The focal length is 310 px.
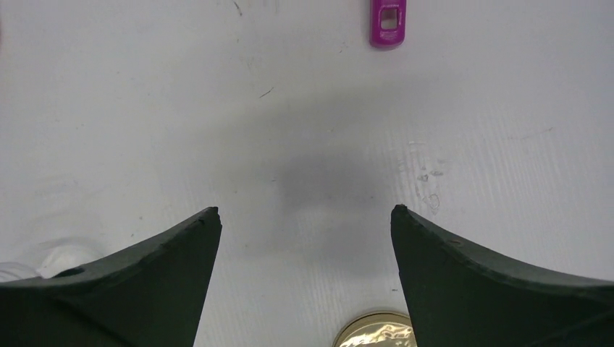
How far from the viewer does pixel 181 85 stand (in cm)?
24.7

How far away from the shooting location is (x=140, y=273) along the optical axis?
0.08 meters

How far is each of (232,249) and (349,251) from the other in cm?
9.2

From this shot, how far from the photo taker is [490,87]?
0.21 m

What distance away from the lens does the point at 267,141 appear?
0.784 ft

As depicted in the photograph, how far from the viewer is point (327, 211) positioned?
0.769ft

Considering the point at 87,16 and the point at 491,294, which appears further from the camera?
the point at 87,16

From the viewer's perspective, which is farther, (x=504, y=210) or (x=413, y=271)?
(x=504, y=210)

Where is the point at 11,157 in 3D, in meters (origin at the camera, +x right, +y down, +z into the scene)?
(-0.262, -0.017, 0.274)

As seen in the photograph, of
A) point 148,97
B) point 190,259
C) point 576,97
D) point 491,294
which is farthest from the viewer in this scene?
point 148,97

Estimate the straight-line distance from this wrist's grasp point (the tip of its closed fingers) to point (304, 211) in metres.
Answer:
0.09

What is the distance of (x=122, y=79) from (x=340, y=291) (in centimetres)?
24.4

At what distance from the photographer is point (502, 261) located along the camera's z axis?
8.8cm

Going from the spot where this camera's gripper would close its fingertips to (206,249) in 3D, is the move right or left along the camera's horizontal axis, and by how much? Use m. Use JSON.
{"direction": "left", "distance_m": 0.041}

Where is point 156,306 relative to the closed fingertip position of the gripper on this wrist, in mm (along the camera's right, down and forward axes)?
(-41, 18, -63)

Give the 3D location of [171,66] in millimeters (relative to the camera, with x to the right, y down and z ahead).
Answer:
(-108, -88, 248)

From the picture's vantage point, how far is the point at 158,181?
25.4 centimetres

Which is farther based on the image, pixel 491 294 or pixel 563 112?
pixel 563 112

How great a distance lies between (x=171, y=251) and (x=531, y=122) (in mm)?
235

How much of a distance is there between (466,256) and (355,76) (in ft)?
0.56

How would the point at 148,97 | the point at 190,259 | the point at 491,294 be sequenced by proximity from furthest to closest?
the point at 148,97, the point at 190,259, the point at 491,294

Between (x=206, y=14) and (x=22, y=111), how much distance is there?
18.6cm

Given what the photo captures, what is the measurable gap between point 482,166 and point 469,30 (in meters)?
0.10

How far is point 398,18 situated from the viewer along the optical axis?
20.2 centimetres

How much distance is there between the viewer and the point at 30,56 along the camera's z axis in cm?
26.6

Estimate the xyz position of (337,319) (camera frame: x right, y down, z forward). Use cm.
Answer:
(2.2, 10.9, 23.7)

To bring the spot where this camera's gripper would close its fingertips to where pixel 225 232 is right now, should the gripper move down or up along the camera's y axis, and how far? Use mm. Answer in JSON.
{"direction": "down", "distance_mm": 27}
